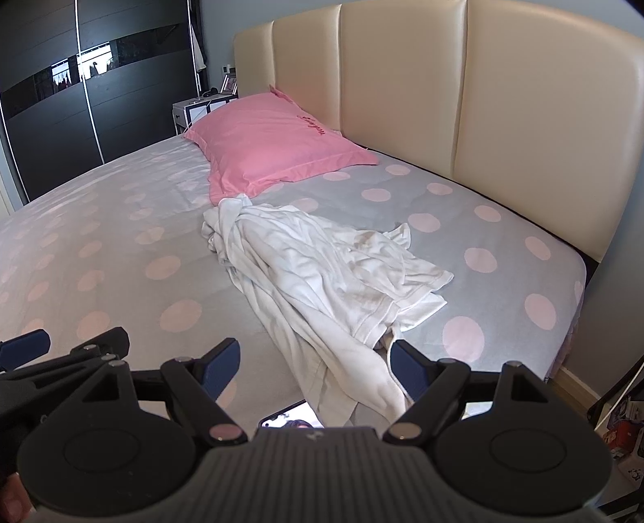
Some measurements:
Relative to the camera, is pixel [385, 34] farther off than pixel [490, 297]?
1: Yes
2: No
1
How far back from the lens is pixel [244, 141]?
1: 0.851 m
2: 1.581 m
1
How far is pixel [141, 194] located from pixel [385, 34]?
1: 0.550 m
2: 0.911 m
2
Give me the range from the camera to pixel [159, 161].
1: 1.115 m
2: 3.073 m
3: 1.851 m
1
